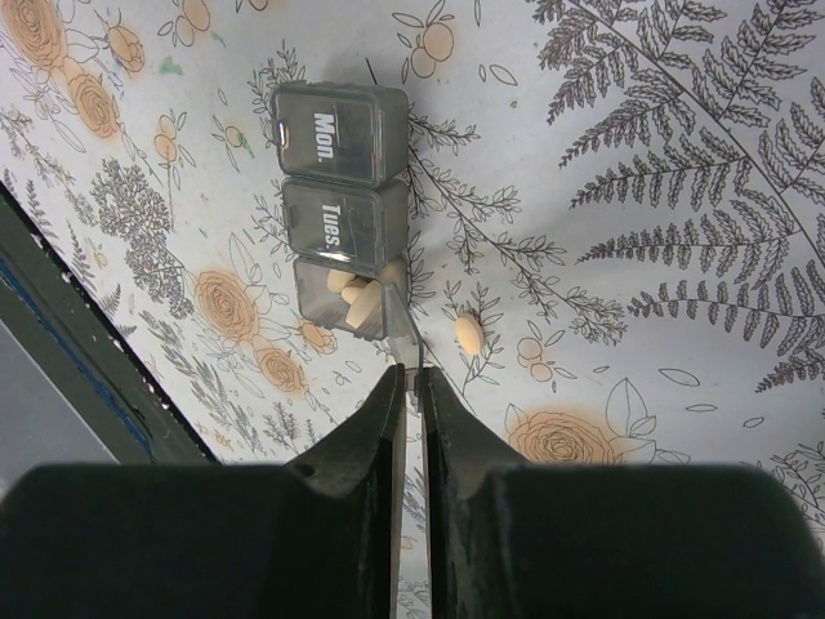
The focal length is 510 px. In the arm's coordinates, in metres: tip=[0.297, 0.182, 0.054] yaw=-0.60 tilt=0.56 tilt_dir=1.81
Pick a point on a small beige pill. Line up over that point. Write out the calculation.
Small beige pill: pixel (468, 329)
Where the gripper would land: (465, 312)
Gap right in the image ≈ 0.001 m
Gap up in the image ≈ -0.007 m
Image right, in the arm's axes = (cos(yaw), sin(yaw)) = (cos(-0.60), sin(-0.60)) = (0.825, -0.565)
Image up, in the arm's axes = (-sin(yaw), cos(yaw)) = (0.565, 0.825)
Move = gap right × image right + gap up × image up = 0.001 × (0.825, -0.565) + (-0.007) × (0.565, 0.825) = (-0.003, -0.006) m
New position = tip + move = (0.297, 0.182) + (-0.003, -0.006) = (0.294, 0.176) m
Length of the move = √((-0.003)² + (-0.006)²) = 0.007 m
Lined up to begin with (within 0.02 m)? 0.007 < 0.02, so yes
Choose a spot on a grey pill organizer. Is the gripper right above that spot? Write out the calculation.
Grey pill organizer: pixel (339, 134)
Where the gripper would land: (465, 312)
Gap right in the image ≈ -0.036 m
Gap up in the image ≈ 0.064 m
Image right, in the arm's axes = (cos(yaw), sin(yaw)) = (cos(-0.60), sin(-0.60)) = (0.825, -0.565)
Image up, in the arm's axes = (-sin(yaw), cos(yaw)) = (0.565, 0.825)
Move = gap right × image right + gap up × image up = -0.036 × (0.825, -0.565) + 0.064 × (0.565, 0.825) = (0.006, 0.073) m
New position = tip + move = (0.297, 0.182) + (0.006, 0.073) = (0.303, 0.255) m
Length of the move = √(0.006² + 0.073²) = 0.073 m
Lined up (within 0.02 m)? 0.073 ≥ 0.02, so no
